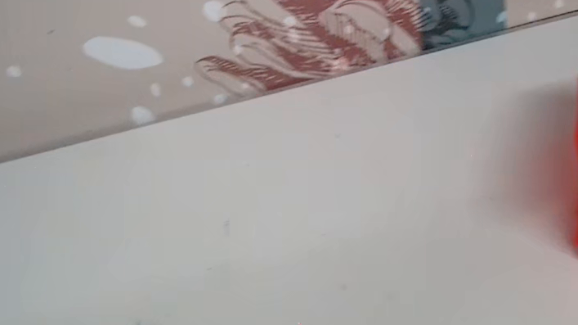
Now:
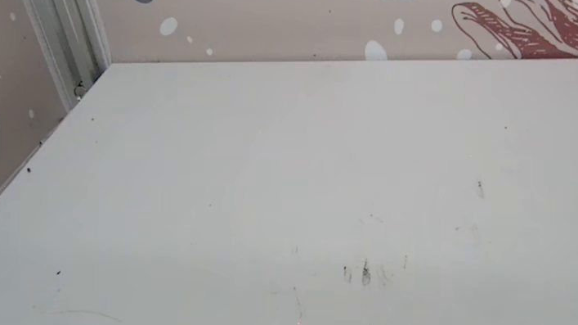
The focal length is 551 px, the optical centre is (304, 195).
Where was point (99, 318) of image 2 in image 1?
out of view
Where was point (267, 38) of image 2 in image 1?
[38, 127]
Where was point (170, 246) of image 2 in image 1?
out of view
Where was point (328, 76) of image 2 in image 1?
[97, 153]
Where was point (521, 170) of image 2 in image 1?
[258, 201]
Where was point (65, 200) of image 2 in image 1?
out of view
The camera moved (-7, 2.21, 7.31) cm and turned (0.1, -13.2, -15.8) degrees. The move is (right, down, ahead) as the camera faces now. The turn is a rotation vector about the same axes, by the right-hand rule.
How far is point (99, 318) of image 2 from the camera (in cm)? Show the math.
Match in image 1: out of view, so can't triangulate
Depth ≈ 26.9 cm
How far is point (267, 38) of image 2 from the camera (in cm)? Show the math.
Match in image 1: (38, 127)
Lens distortion: small, but non-square pixels can throw off triangulation
Depth ≈ 48.7 cm
